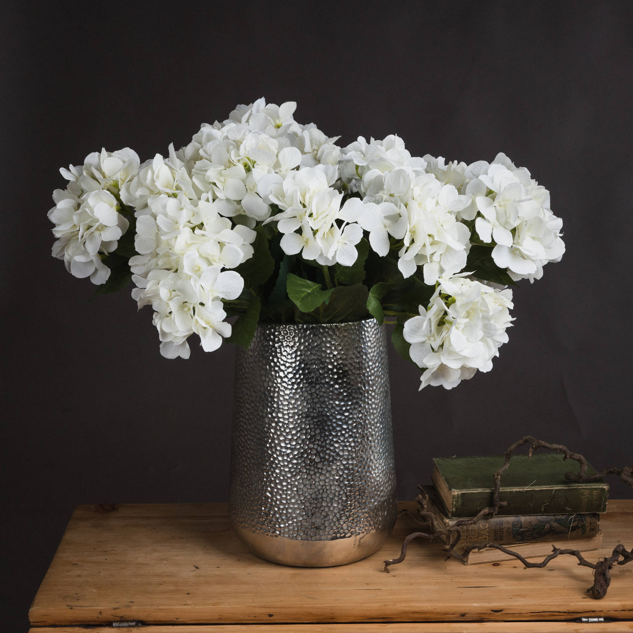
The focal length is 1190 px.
Measured from the camera, the closer of the stack of book and pixel (x=314, y=192) is pixel (x=314, y=192).
The Euclidean distance from the silver hammered vase at pixel (x=313, y=444) to the book spine at pixel (x=532, y=500) measures 0.3 m.
Between the stack of book at pixel (x=524, y=509) and the white hydrangea bouquet at pixel (x=310, y=239), the distance is 0.5 m.
In camera coordinates, the silver hammered vase has a depth of 1.5 m.
The Euclidean distance from the worn book with faded cover at pixel (x=515, y=526) to pixel (x=165, y=243) measures 0.6 m.
Seen from the camera, the book spine at pixel (x=532, y=500) lies at a depth of 1.5 m.
